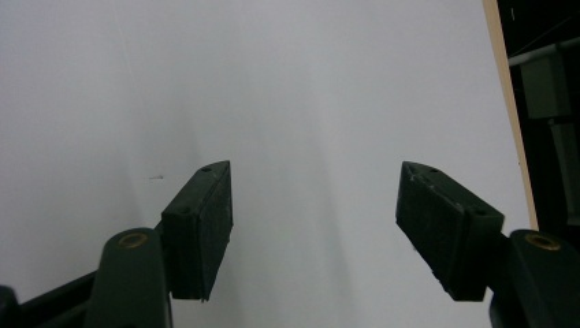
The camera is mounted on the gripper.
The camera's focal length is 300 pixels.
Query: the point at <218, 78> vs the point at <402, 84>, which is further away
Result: the point at <402, 84>
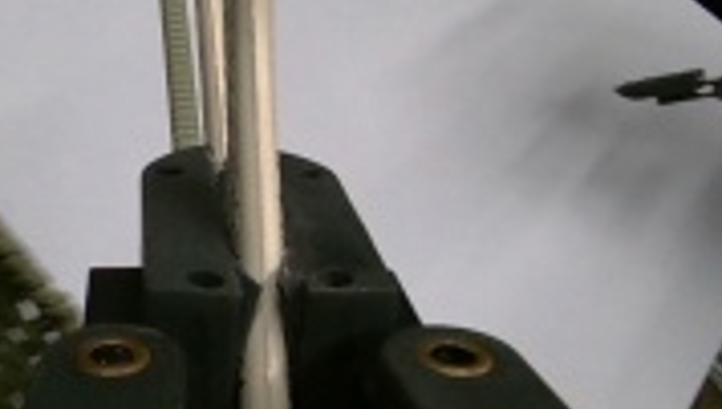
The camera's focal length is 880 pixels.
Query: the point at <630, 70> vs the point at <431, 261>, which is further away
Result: the point at <630, 70>
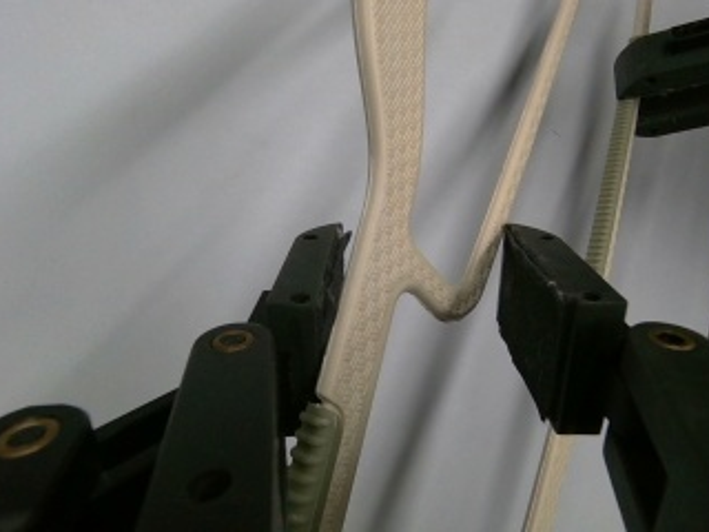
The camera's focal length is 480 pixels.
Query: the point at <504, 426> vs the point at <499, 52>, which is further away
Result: the point at <499, 52>
